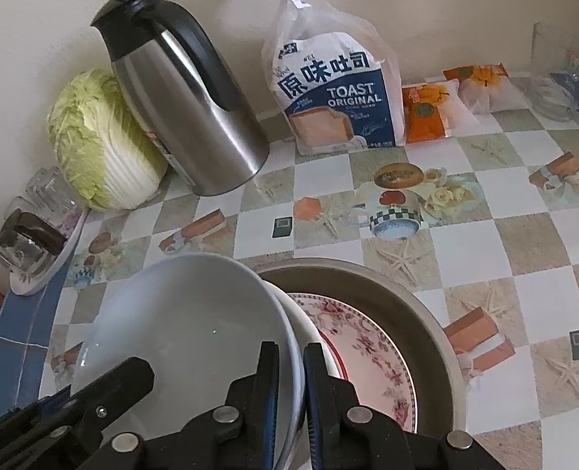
1. Find the distance between the surface at (69,358) and the surface at (530,376). Use millimetres. Roughly is fine. Return JSON.
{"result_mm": 504}
2. I need to know which of the surface at (274,126) and the surface at (530,376) is farther from the camera. Return JSON.
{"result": "surface at (274,126)"}
3. What distance separates the surface at (548,400) from the camera in millimetres? Roughly is fine. Return JSON.
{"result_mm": 162}
